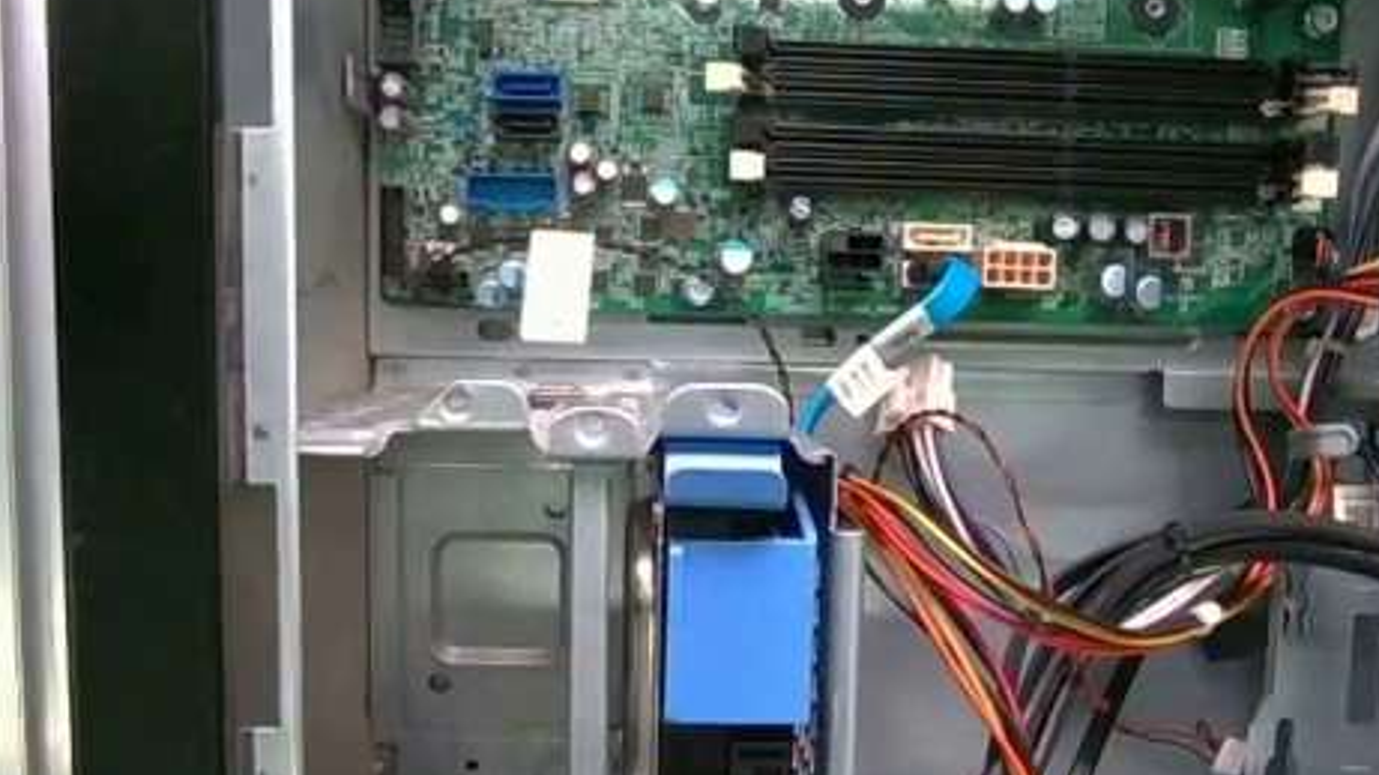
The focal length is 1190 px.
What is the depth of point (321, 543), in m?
0.267
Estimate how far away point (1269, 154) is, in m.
0.299
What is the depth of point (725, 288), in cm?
30.2
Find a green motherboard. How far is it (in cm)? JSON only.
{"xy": [776, 4], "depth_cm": 29.5}
